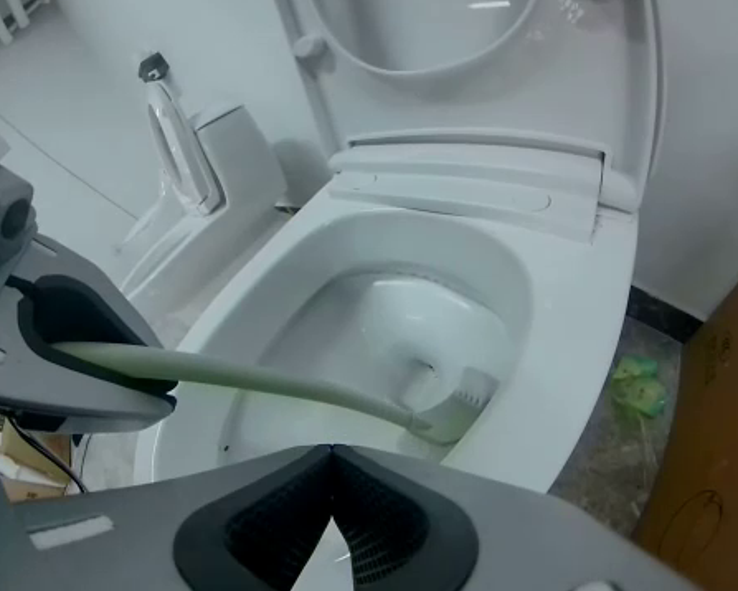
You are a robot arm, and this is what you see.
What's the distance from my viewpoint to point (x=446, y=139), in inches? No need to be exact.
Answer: 10 in
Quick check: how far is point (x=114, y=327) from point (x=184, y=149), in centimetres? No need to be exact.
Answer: 68 cm
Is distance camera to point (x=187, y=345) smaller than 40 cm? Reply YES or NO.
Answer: YES
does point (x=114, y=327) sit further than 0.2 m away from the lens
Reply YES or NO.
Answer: NO
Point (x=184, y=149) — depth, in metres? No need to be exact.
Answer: 0.51 m
